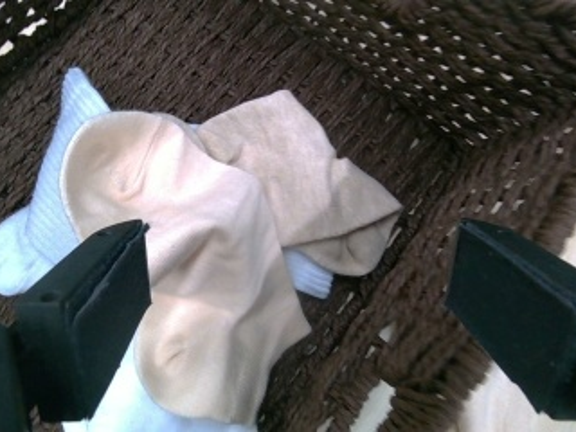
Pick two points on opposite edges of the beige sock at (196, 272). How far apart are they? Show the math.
Physical span ≈ 15.0 cm
Endpoints: (125, 112), (257, 408)
Span in pixels = √((257 − 125)² + (408 − 112)²) = 324 px
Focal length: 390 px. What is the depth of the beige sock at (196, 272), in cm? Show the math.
Depth = focal length × physical span / span in pixels = 390 × 15.0 / 324 = 18.1 cm
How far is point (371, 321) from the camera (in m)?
0.19
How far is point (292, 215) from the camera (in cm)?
21.0
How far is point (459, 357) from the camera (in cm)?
12.3
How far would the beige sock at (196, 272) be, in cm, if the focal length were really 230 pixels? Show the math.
Depth = focal length × physical span / span in pixels = 230 × 15.0 / 324 = 10.6 cm
